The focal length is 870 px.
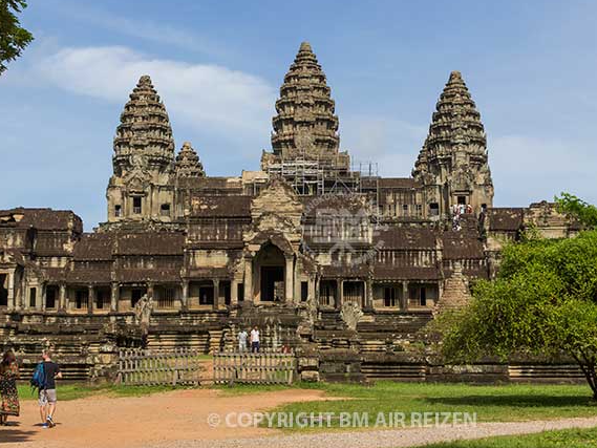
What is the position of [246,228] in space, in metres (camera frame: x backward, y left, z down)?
(-52.10, 3.12, 0.25)

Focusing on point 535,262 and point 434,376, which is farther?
point 434,376

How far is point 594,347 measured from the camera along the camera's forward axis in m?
19.9

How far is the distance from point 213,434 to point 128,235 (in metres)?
43.8

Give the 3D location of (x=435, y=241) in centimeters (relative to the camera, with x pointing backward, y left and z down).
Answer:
(-5438, -868, 113)

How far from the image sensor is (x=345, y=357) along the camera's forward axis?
28.7m

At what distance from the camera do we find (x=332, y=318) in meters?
47.3

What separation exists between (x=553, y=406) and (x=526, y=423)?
12.1 ft

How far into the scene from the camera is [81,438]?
16.2m

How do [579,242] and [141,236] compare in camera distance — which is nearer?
[579,242]

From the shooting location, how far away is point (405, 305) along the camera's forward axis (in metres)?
51.6

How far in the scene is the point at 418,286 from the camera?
174 feet

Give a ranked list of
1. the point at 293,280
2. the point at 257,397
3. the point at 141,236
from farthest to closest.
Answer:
the point at 141,236, the point at 293,280, the point at 257,397

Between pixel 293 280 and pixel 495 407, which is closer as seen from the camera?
pixel 495 407

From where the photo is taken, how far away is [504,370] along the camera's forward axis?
2800 cm

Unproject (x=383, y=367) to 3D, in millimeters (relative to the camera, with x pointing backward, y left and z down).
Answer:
(-29081, -2866, 4843)

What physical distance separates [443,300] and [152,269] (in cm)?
1989

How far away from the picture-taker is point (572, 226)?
58.5m

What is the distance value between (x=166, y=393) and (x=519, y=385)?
36.5ft

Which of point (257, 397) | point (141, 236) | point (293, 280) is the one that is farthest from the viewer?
point (141, 236)

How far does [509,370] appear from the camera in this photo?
28.0 m

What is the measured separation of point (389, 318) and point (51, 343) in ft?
67.4

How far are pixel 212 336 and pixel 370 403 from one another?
75.4 ft
